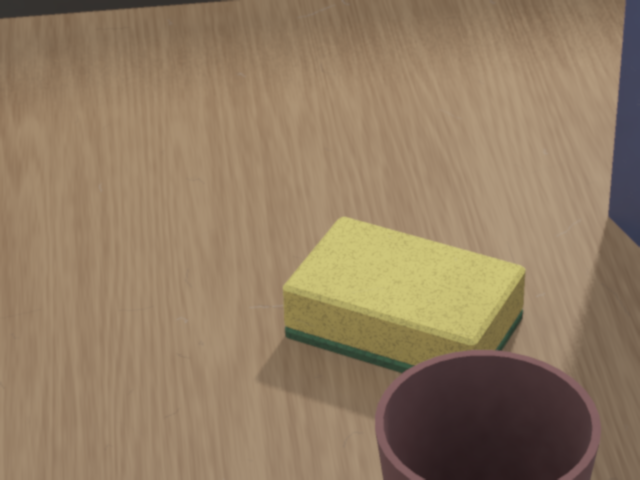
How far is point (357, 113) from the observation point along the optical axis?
1.046 m

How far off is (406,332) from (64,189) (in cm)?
22.5

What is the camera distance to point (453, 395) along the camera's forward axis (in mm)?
730

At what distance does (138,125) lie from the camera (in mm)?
1041

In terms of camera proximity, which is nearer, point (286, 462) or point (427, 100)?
point (286, 462)

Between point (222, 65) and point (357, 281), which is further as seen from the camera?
point (222, 65)

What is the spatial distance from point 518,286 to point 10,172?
0.283 m

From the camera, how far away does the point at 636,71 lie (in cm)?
90.3

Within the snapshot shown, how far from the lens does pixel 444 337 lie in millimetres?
850

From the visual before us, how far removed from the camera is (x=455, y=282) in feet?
2.880

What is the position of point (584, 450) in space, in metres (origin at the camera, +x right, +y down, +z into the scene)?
(0.094, 0.075, 0.701)

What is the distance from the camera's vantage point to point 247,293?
0.924 meters

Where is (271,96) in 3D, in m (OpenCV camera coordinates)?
(-0.026, -0.077, 1.061)

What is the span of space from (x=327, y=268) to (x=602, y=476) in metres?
0.158

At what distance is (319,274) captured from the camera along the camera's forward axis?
0.884m

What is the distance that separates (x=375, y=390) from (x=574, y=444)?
0.168 metres

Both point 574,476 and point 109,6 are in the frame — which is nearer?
point 574,476
